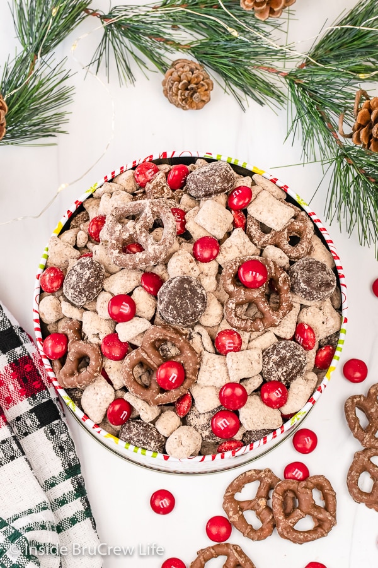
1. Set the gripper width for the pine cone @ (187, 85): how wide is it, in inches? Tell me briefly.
My estimate is 1.1 in.
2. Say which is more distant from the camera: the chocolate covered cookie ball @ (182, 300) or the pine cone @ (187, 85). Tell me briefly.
The pine cone is deeper.
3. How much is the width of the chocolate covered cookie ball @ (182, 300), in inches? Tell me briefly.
Just about 1.0 in.
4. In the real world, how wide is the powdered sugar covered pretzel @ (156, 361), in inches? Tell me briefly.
Somewhere near 1.5 in.
